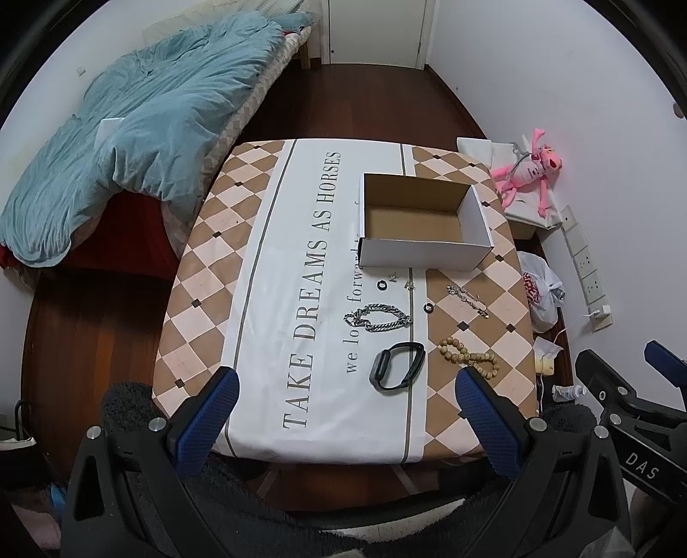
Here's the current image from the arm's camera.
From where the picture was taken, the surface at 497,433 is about 6.9 centimeters away.
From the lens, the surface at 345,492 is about 59.4 centimeters away.
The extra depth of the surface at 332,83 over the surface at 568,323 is 81.2 centimeters.
